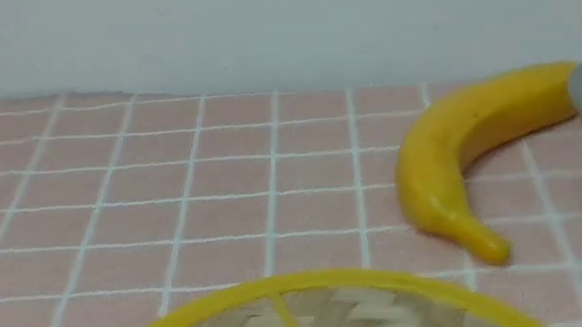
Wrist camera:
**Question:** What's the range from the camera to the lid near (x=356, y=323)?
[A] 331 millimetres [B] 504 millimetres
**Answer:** [A]

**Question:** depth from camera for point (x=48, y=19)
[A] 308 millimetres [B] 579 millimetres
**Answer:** [B]

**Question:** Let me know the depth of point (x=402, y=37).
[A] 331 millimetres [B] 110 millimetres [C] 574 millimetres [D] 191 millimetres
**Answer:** [C]

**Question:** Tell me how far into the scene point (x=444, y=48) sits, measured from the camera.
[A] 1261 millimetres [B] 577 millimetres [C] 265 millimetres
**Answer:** [B]

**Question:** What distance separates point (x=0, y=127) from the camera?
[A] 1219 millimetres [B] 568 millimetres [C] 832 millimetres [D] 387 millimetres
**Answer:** [B]

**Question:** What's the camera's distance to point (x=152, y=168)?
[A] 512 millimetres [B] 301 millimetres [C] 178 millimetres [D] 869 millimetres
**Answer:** [A]

